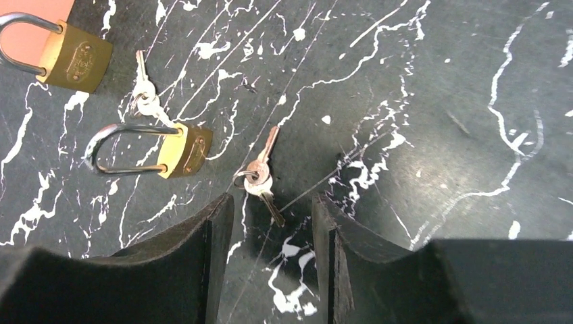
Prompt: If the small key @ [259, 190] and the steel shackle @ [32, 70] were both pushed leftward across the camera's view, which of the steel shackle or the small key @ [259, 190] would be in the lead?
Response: the steel shackle

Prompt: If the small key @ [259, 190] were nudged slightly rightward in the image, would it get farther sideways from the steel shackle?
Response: yes

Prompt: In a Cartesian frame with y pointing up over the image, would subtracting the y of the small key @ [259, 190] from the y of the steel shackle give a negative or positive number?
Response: positive

